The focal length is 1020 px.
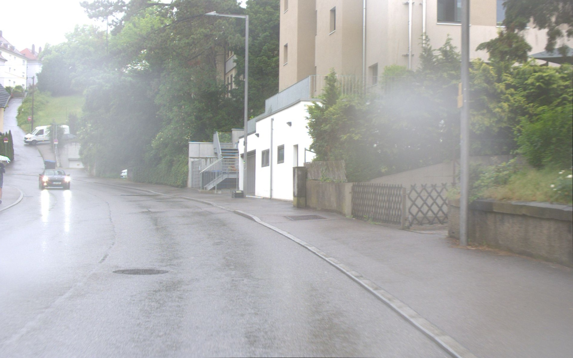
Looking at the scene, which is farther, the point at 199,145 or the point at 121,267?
the point at 199,145

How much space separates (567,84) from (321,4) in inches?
1055

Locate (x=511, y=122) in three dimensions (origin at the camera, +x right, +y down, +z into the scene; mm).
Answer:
(5871, -1349, 26440)

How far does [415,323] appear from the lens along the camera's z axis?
992cm

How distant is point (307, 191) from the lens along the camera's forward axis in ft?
109

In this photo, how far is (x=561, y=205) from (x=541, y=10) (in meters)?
3.56

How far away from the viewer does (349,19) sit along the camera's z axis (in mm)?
43314

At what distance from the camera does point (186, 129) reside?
63.8m

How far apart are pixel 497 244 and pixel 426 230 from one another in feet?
19.1

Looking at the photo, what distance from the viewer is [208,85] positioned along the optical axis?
6504 centimetres

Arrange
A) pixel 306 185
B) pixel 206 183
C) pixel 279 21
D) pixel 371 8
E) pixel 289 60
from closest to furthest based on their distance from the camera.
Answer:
1. pixel 306 185
2. pixel 371 8
3. pixel 289 60
4. pixel 206 183
5. pixel 279 21

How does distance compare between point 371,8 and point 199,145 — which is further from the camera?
point 199,145

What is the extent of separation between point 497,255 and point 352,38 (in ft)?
91.8

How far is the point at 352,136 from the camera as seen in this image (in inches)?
1059

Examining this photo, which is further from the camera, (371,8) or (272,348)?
(371,8)

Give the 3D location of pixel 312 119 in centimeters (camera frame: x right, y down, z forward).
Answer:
(100, -201, 3733)

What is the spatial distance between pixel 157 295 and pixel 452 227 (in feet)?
39.6

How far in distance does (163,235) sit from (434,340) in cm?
1383

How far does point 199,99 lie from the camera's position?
6515cm

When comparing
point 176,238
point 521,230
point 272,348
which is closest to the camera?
point 272,348

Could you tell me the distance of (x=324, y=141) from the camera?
122 ft

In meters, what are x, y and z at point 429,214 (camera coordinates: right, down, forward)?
(3.86, 1.03, 27.26)

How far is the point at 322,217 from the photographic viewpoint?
27.4m
